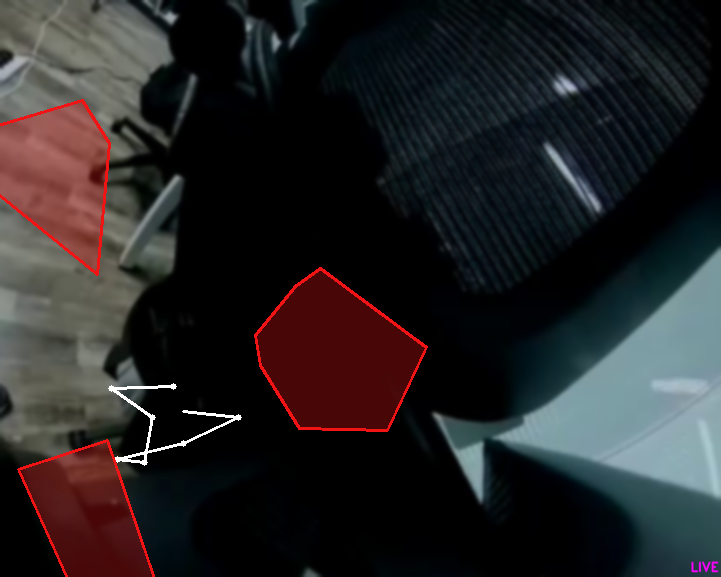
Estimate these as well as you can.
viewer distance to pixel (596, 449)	492 millimetres.
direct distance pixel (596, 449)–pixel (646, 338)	398 millimetres.
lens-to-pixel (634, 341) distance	529 millimetres.
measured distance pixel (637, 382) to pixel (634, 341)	135 millimetres.
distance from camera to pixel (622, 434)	466 millimetres.
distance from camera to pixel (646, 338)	509 millimetres.
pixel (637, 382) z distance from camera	489 millimetres.
